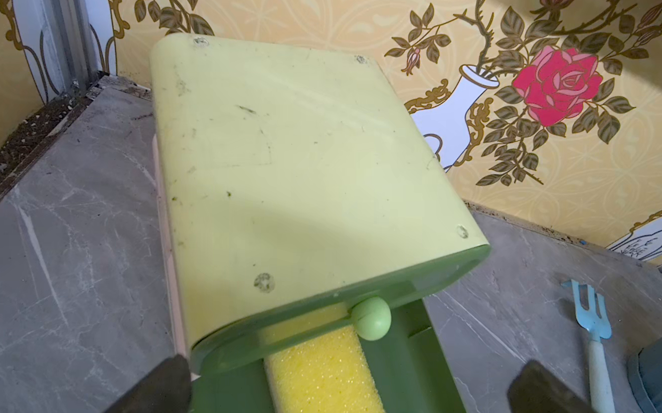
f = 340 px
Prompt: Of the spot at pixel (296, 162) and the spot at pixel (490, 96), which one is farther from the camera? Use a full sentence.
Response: Between the spot at pixel (296, 162) and the spot at pixel (490, 96), the one that lies farther from the camera is the spot at pixel (490, 96).

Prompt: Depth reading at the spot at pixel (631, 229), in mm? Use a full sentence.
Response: Measured from the camera, the spot at pixel (631, 229) is 664 mm away.

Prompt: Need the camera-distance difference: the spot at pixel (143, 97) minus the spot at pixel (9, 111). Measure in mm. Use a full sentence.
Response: Relative to the camera, the spot at pixel (143, 97) is deeper than the spot at pixel (9, 111) by 82 mm.

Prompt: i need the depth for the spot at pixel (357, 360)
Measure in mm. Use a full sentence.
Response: Seen from the camera, the spot at pixel (357, 360) lies at a depth of 268 mm.

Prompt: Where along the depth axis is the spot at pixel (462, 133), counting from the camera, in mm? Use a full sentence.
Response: From where the picture was taken, the spot at pixel (462, 133) is about 534 mm away.

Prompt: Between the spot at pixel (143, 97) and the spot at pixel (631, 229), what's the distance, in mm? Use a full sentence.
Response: Going straight from the spot at pixel (143, 97) to the spot at pixel (631, 229) covers 923 mm.

